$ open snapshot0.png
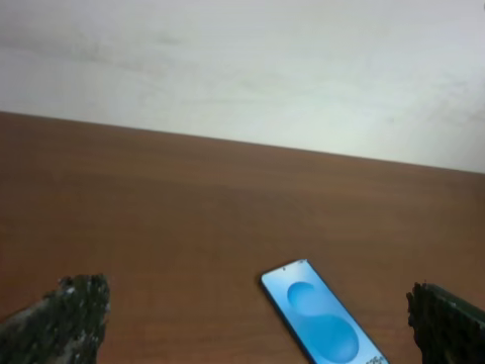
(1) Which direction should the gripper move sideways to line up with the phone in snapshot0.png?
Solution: right
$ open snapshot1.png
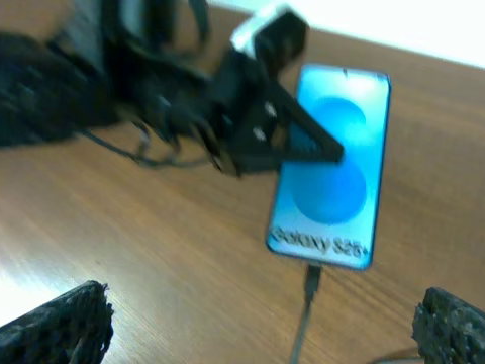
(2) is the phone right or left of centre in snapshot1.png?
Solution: right
